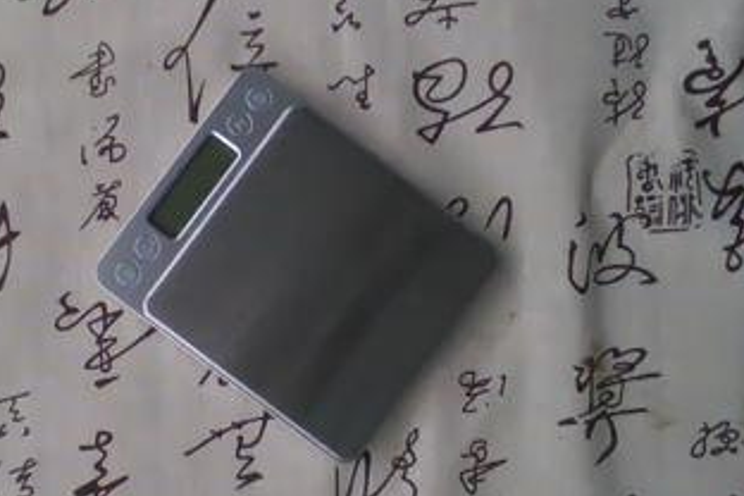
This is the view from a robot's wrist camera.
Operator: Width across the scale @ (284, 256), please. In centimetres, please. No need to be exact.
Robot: 12 cm
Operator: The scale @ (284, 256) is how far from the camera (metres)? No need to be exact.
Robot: 0.41 m
